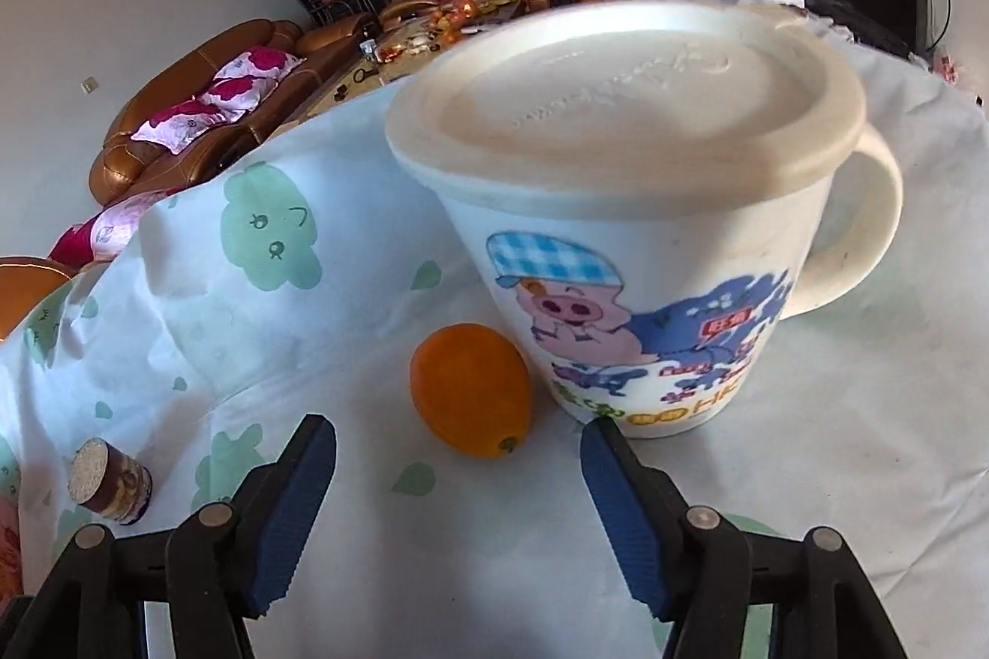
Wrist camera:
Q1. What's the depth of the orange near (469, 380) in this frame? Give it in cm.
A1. The distance from the camera to the orange near (469, 380) is 12.3 centimetres.

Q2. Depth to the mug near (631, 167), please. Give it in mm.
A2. Relative to the camera, the mug near (631, 167) sits at a depth of 53 millimetres.

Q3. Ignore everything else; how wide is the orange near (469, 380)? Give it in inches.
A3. The orange near (469, 380) measures 1.4 inches across.

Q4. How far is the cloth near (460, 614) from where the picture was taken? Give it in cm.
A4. Measured from the camera, the cloth near (460, 614) is 10.4 centimetres away.

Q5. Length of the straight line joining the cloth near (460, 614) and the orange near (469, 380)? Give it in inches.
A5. The distance separating the cloth near (460, 614) and the orange near (469, 380) is roughly 2.6 inches.

